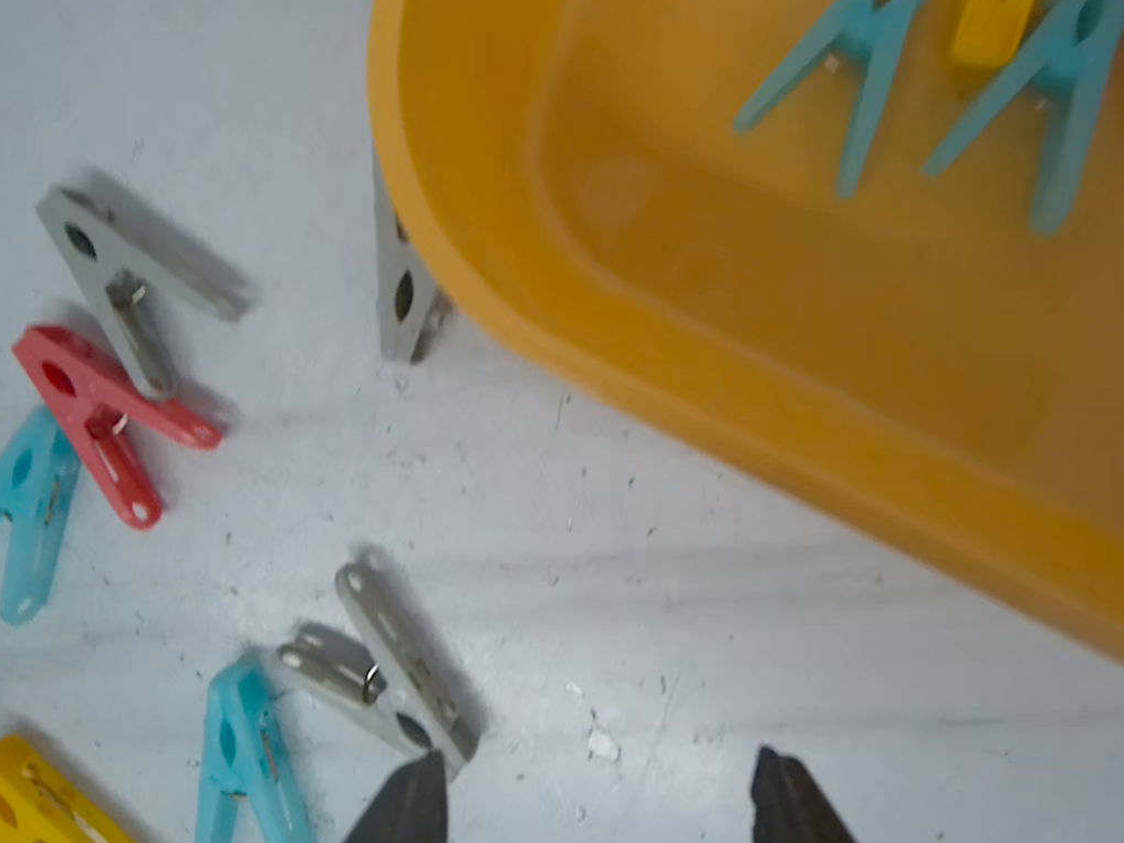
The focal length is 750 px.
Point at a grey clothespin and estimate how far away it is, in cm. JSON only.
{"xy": [373, 677], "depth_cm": 19.8}
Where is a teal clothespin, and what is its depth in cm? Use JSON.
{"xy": [860, 32], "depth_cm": 16.7}
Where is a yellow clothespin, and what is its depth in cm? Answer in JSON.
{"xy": [55, 834], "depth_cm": 20.3}
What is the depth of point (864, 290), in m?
0.180
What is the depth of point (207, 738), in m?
0.196
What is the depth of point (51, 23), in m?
0.202
